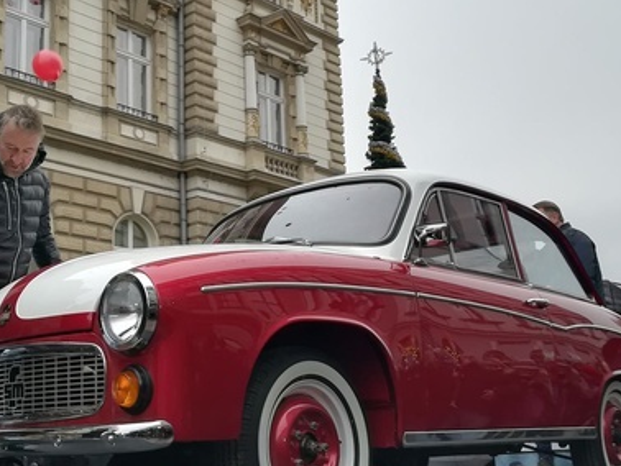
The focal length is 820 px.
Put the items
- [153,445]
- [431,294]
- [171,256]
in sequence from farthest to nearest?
[431,294], [171,256], [153,445]

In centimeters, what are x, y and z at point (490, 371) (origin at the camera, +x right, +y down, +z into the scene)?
(67, 52, 317)

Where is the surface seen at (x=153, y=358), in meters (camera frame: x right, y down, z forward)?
(-0.42, 0.34, 2.18)

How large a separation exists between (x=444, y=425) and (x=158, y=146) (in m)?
15.4

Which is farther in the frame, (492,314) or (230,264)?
(492,314)

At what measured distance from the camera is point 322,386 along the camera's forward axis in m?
2.55

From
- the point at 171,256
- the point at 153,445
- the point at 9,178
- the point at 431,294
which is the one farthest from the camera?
the point at 9,178

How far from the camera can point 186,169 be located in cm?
1799

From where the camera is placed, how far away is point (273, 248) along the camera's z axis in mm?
2646

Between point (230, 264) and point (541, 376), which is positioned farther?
point (541, 376)

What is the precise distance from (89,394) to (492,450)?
1776 mm

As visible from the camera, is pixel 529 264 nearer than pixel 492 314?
No

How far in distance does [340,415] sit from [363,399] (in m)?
0.17

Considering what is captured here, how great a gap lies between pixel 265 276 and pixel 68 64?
14841mm

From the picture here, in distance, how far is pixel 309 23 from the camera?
73.4 feet

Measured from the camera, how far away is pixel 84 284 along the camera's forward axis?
2.41 m

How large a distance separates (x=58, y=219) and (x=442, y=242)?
13.2 meters

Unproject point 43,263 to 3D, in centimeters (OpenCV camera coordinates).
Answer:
(-129, 15, 388)

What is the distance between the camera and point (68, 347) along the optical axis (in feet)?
7.54

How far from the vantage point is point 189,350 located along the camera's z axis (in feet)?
7.18

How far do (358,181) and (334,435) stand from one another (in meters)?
1.29

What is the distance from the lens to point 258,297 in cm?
237

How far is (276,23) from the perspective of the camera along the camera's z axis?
21.0 meters
